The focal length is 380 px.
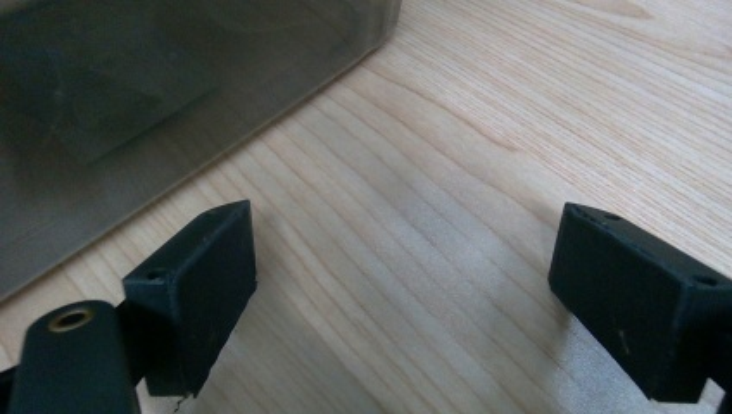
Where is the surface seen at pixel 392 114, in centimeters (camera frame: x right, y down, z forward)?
(0.9, -3.1, 12.8)

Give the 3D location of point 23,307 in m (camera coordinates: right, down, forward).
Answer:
(-0.090, 0.027, 0.098)

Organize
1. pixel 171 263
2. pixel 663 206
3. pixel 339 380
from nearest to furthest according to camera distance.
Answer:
pixel 171 263 < pixel 339 380 < pixel 663 206

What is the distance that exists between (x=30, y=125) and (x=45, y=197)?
0.067ft

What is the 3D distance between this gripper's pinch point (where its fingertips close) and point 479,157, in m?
0.036

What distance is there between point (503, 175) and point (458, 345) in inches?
2.12

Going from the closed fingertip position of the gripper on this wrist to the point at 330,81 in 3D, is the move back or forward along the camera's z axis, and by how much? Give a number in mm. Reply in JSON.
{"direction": "forward", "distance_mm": 22}

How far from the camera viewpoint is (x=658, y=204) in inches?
4.37

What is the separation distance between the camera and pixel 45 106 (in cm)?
7.0

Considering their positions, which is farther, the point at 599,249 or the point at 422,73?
the point at 422,73

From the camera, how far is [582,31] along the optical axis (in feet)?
0.482

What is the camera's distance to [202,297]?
67 millimetres

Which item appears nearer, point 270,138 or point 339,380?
point 339,380

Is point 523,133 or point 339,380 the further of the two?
point 523,133

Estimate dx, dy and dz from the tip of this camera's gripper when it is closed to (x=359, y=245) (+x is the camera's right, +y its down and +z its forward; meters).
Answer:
(-0.010, 0.004, -0.007)

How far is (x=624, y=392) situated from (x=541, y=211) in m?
0.049

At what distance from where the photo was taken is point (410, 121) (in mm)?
126

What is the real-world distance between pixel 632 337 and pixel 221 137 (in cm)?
11.0

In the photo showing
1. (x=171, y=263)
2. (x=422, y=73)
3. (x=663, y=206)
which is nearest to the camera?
(x=171, y=263)

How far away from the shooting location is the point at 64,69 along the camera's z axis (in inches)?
2.67

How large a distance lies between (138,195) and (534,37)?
0.491 ft

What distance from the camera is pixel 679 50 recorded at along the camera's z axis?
0.142 meters

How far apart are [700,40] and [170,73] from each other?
186 mm

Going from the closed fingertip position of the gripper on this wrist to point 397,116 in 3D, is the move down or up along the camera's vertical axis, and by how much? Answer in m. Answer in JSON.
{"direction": "up", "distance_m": 0.037}

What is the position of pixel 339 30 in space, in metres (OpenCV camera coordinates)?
(-0.008, -0.054, 0.115)

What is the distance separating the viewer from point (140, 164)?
9.7cm

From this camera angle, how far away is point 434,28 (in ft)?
0.487
